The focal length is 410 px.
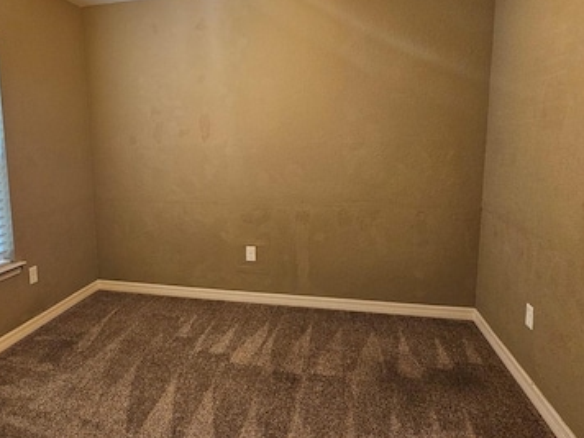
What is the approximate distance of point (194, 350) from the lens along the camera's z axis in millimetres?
2555

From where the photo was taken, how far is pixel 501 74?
274cm

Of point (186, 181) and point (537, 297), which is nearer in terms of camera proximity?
point (537, 297)

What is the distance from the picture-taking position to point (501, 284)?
2.76m

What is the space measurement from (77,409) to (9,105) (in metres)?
1.87

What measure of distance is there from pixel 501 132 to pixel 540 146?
52cm

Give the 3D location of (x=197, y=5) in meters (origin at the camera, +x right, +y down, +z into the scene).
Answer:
(-0.73, -1.61, 2.96)

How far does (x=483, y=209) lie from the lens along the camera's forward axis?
3056 millimetres

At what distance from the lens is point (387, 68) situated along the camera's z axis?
2946 mm

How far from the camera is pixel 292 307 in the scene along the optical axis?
330cm

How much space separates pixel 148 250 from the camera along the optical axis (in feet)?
11.1

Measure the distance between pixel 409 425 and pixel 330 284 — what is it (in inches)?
51.7

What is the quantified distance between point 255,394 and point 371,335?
1018mm

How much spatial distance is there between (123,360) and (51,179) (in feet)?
4.68

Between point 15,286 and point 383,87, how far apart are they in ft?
9.30

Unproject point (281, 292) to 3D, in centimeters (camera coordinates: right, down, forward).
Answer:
(-12, 57, 332)

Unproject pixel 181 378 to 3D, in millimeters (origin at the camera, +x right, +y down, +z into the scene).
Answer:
(-631, 877, 2256)

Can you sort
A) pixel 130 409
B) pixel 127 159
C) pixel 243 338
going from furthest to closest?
pixel 127 159 → pixel 243 338 → pixel 130 409

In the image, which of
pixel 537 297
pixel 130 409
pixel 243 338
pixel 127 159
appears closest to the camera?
pixel 130 409

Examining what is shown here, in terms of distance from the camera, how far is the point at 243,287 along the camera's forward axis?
3343mm

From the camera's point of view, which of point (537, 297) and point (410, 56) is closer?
point (537, 297)

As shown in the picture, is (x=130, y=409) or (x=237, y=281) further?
(x=237, y=281)

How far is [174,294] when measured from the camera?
3.41 m
